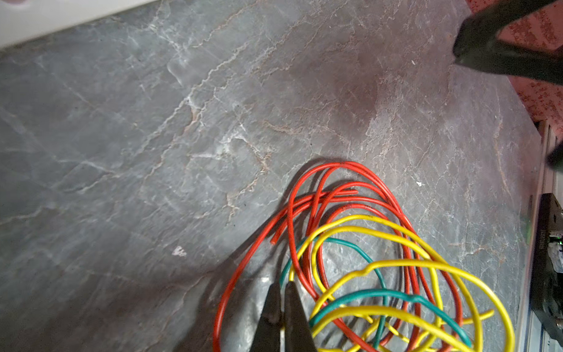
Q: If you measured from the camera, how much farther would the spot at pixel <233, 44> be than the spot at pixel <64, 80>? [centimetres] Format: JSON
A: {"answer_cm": 4.4}
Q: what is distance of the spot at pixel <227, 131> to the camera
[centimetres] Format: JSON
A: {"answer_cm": 12.5}
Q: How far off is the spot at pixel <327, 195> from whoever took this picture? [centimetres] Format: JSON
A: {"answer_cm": 14.1}
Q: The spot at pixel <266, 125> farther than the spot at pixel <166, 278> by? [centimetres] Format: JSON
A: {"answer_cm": 4.1}
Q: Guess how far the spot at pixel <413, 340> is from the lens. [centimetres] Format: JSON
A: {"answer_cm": 12.6}
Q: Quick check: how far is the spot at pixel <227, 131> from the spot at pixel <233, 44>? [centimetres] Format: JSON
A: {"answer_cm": 5.9}
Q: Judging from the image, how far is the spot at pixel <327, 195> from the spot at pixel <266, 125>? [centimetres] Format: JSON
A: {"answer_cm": 6.1}
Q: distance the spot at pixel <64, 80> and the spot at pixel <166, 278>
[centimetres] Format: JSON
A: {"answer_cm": 9.8}
